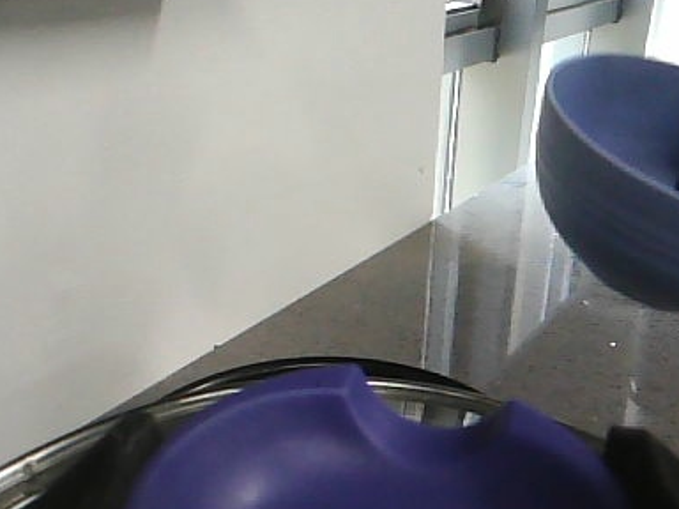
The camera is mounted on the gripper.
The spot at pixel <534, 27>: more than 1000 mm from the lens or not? yes
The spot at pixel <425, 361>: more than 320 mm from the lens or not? yes
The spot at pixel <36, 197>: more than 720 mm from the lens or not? no
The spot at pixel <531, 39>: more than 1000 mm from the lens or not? yes
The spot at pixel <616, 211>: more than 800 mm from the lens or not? no
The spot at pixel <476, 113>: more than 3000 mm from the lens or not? no
